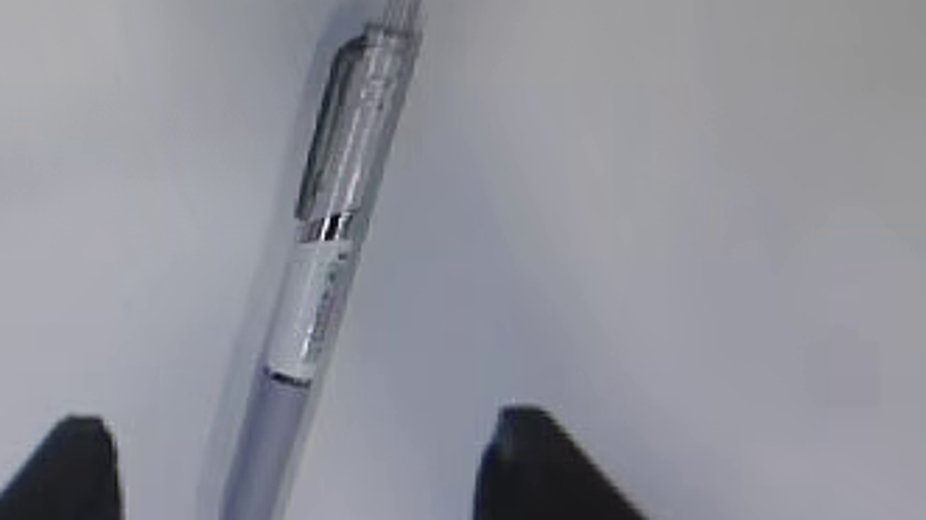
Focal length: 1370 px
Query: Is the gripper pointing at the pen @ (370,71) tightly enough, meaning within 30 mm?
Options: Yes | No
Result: No
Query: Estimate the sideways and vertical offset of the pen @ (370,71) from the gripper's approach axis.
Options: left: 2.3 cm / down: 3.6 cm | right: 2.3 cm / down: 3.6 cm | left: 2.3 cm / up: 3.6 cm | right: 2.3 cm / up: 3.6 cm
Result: right: 2.3 cm / down: 3.6 cm
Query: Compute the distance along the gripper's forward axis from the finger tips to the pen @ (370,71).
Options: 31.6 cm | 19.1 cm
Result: 19.1 cm
